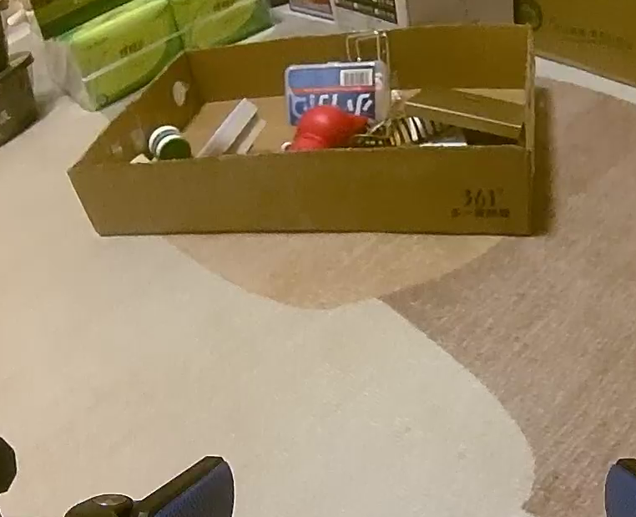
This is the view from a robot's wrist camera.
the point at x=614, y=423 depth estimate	26.2 centimeters
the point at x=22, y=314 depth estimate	42.9 centimeters
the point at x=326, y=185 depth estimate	38.8 centimeters
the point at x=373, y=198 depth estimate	38.5 centimeters
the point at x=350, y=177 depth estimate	37.9 centimeters
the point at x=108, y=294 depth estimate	42.1 centimeters
